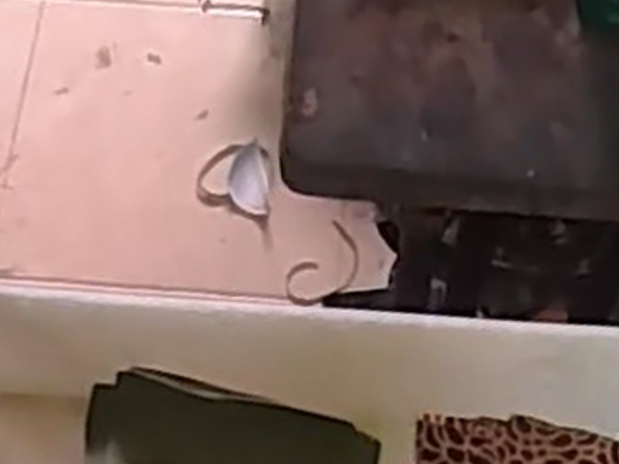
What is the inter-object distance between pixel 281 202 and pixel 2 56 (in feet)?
1.395

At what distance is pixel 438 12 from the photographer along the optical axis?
0.728 m

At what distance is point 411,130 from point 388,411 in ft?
0.557

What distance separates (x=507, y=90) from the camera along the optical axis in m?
0.693

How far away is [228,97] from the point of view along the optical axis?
64.00 inches

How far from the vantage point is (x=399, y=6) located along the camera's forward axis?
732 mm

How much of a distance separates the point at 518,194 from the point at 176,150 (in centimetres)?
94.0

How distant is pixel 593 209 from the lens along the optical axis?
2.210 feet

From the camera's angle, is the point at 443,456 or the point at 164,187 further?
the point at 164,187

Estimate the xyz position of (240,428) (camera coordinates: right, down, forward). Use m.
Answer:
(-0.031, 0.089, 0.577)

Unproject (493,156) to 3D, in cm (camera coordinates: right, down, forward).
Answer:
(9.6, -3.9, 67.4)

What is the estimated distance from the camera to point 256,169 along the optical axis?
1558 millimetres

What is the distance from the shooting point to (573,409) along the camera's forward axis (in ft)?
1.937

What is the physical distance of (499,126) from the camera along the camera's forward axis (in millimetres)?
679

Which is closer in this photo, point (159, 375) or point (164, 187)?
point (159, 375)

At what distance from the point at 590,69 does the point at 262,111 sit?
37.49 inches

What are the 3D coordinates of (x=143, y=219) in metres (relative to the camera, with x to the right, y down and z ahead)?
(-0.197, -0.014, 1.542)

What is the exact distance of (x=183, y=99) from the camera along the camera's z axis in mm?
1616

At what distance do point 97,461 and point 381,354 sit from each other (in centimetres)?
13.9

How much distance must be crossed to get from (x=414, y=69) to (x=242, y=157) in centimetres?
87.5
